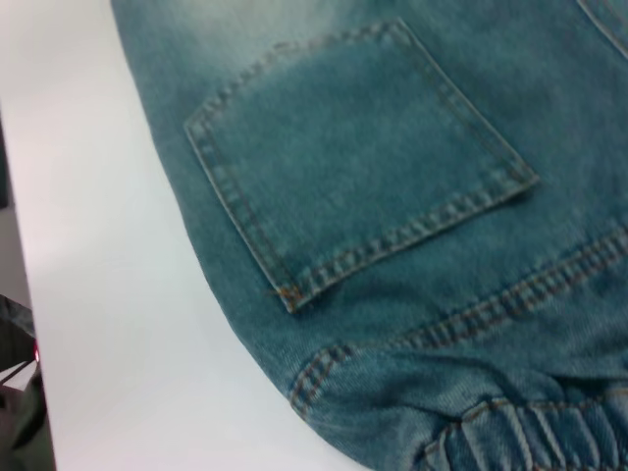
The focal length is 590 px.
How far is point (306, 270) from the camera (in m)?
0.260
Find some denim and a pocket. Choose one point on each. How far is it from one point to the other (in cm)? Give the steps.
Denim: at (397, 174), depth ≈ 27.2 cm
Pocket: at (343, 151), depth ≈ 28.3 cm
Difference in the image plane ≈ 2.7 cm
Depth difference = 28.3 - 27.2 = 1.1 cm
Total distance = √(difference in the image plane² + depth difference²) = √(2.7² + 1.1²) = 2.9 cm
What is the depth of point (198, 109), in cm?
30.9
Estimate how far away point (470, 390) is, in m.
0.226
